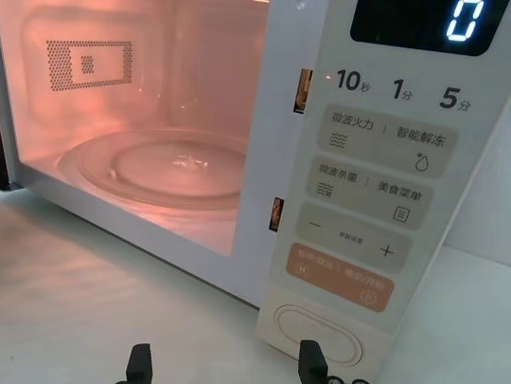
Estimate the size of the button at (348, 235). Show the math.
True size: about 5.6 cm
Edge pixels: (299, 217), (406, 257)
Apparent size = sqrt((406 - 299)^2 + (257 - 217)^2) = 114 px
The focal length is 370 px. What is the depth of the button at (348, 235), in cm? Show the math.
Depth = focal length * true size / apparent size = 370 * 5.6 / 114 = 18.2 cm
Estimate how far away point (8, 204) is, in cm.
40.5
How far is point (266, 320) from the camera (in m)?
0.244
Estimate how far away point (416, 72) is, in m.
0.148
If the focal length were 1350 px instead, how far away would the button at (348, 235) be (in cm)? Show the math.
Depth = focal length * true size / apparent size = 1350 * 5.6 / 114 = 66.3 cm
